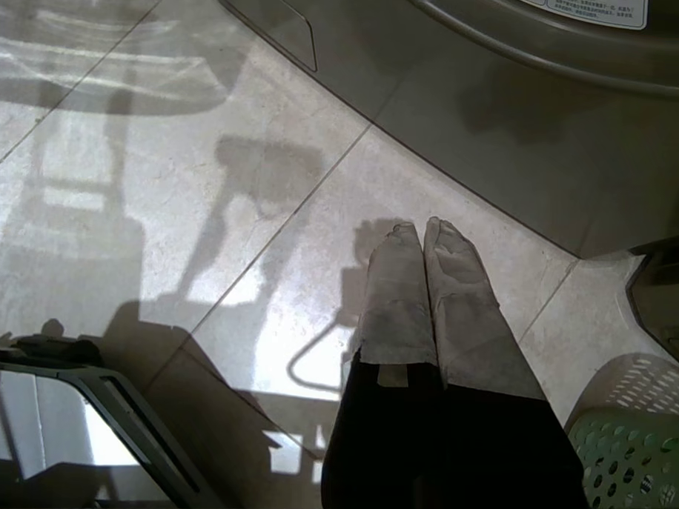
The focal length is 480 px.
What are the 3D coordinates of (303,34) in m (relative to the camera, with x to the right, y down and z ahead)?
(-0.040, -0.257, 0.560)

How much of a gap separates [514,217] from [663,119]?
32.4 centimetres

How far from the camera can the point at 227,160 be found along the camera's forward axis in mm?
656

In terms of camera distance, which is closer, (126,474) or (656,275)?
(126,474)

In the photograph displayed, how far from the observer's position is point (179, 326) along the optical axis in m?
0.629

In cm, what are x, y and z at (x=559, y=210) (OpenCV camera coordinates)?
(25.0, -5.1, 52.1)

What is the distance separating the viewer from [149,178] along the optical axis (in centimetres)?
65.4

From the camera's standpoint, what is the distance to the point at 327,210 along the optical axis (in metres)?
0.645

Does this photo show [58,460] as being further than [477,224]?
No

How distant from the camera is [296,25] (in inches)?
21.68

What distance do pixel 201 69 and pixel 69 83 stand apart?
175 millimetres

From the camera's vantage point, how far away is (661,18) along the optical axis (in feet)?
0.909

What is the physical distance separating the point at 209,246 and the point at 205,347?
130mm

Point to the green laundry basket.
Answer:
(677, 461)

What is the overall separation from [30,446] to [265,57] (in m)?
0.528

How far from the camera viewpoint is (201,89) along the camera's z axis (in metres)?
0.669

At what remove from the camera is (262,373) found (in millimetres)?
620

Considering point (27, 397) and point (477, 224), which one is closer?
point (27, 397)
